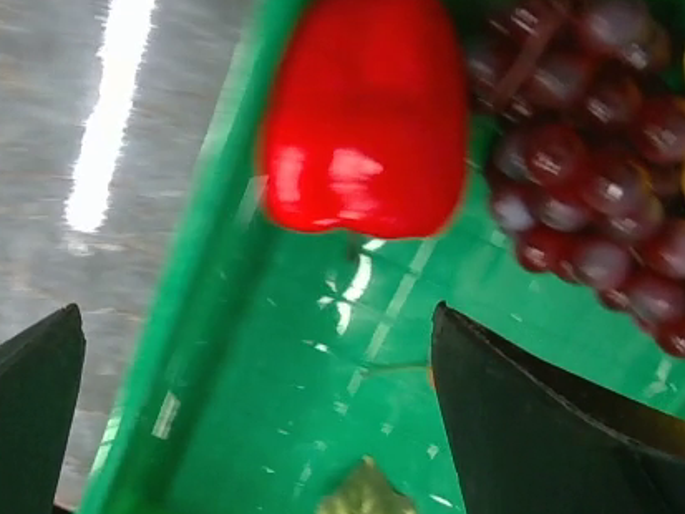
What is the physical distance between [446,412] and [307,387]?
196mm

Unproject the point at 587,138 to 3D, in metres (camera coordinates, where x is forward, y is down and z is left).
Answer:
(0.223, -0.039, -0.080)

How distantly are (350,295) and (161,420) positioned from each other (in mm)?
125

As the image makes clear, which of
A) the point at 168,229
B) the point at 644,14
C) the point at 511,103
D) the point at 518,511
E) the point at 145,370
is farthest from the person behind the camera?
the point at 168,229

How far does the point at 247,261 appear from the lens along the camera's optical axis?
0.309 m

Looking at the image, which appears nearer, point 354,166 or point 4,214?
point 354,166

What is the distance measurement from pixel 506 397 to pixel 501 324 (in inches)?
8.14

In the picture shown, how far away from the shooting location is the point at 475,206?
291 mm

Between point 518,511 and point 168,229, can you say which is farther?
point 168,229

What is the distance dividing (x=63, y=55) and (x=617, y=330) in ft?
0.920

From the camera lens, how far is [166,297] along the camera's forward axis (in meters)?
0.250

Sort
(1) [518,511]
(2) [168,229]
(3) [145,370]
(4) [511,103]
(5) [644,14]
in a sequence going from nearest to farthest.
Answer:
1. (1) [518,511]
2. (5) [644,14]
3. (4) [511,103]
4. (3) [145,370]
5. (2) [168,229]

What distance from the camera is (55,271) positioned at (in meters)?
0.324

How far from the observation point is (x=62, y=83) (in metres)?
0.287

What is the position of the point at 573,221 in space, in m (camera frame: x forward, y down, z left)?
(0.234, -0.013, -0.079)

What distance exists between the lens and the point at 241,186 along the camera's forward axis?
0.268 meters

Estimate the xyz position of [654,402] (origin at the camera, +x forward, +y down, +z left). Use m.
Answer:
(0.316, 0.066, -0.142)

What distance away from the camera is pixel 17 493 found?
0.346ft

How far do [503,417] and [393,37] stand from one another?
143mm

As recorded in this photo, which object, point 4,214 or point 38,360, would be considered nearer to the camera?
point 38,360

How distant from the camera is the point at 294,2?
212 millimetres

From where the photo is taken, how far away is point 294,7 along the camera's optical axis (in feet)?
0.701

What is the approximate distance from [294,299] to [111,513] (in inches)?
5.94
